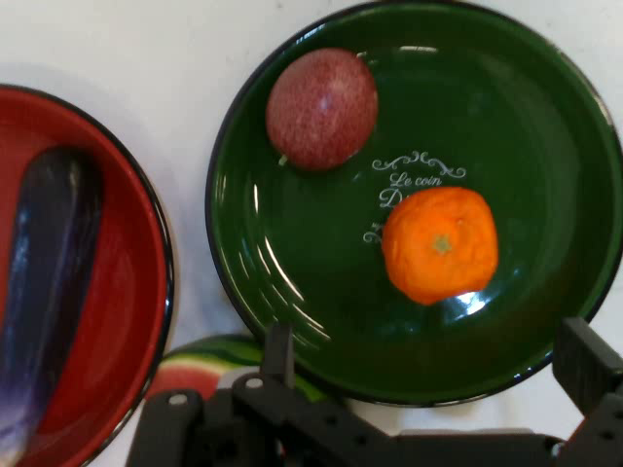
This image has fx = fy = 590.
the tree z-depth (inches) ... no tree in view
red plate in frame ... 1
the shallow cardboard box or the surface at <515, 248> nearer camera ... shallow cardboard box not visible
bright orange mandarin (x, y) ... <441, 244>
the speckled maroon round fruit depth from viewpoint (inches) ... 11.7
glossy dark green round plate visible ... 1
